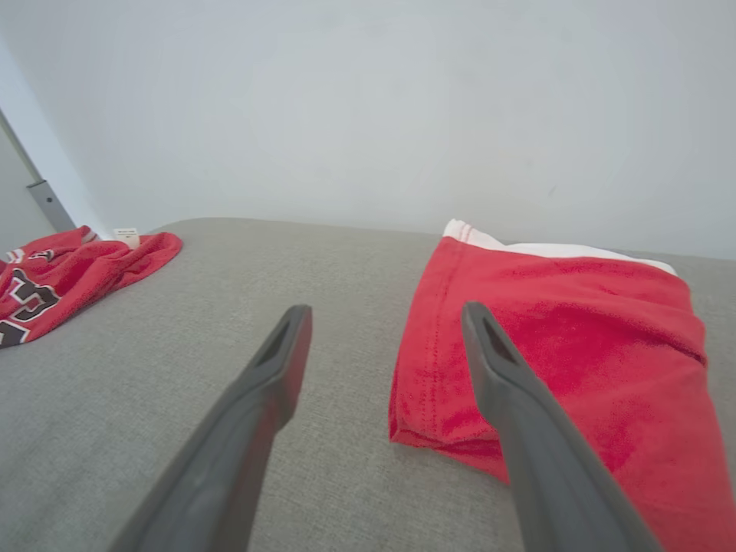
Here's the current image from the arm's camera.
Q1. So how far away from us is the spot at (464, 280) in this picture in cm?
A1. In this image, the depth of the spot at (464, 280) is roughly 22.3 cm.

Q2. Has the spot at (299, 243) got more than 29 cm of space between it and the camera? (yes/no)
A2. Yes.

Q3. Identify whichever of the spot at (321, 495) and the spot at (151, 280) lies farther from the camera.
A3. Of the spot at (321, 495) and the spot at (151, 280), the more remote from the camera is the spot at (151, 280).

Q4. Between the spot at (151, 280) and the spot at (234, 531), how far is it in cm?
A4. distance from the spot at (234, 531) to the spot at (151, 280) is roughly 42.8 cm

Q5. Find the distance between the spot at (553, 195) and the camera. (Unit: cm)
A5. The estimated depth of the spot at (553, 195) from the camera is 48.5 cm.

